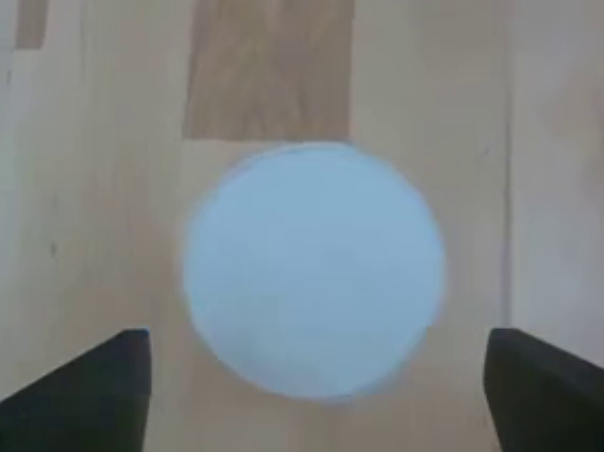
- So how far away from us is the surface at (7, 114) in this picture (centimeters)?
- About 19.7 cm
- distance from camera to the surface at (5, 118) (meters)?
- About 0.196 m
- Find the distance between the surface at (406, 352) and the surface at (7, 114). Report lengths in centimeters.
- About 14.1 cm
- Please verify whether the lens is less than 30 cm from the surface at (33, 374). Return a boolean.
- True
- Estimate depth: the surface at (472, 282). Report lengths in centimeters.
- About 18.5 cm
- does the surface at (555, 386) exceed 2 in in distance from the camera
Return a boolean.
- True
